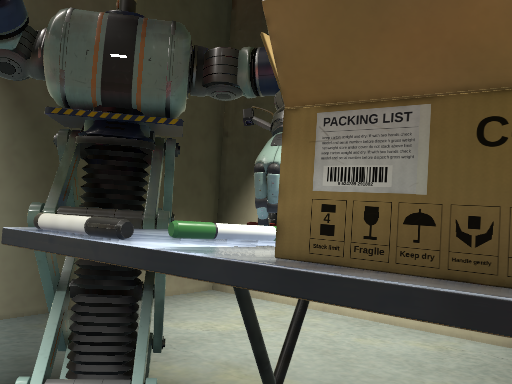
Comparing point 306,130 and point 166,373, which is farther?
point 166,373

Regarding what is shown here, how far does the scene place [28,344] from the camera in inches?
99.88

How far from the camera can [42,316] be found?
3.16 metres

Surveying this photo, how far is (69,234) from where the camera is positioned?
1.426ft

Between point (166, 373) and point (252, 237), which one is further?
point (166, 373)

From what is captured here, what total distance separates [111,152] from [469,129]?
0.89m

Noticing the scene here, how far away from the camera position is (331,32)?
11.61 inches

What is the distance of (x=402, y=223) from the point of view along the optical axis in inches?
11.11

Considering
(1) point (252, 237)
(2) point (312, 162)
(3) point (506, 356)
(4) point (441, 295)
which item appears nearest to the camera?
(4) point (441, 295)

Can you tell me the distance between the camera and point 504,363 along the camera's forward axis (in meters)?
2.77

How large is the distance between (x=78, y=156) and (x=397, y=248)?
0.91 metres

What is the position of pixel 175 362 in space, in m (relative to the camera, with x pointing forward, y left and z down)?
(2.400, 0.408, 0.864)

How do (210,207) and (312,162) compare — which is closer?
(312,162)

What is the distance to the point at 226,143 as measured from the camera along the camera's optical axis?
4698 mm

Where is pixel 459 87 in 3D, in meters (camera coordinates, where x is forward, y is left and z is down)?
(0.268, -0.115, -0.059)

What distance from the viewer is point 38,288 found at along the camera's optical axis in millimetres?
3208

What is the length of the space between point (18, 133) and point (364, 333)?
2672 millimetres

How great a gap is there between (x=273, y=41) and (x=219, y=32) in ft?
15.05

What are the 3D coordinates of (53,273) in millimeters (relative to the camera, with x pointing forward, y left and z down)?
(1011, 432, 174)

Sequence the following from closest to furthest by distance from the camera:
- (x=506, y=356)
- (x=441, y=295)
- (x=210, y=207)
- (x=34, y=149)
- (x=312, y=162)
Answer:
(x=441, y=295), (x=312, y=162), (x=506, y=356), (x=34, y=149), (x=210, y=207)

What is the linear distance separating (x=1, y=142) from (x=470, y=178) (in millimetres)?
3235

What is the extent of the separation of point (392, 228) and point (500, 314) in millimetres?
83

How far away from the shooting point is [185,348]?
8.699ft
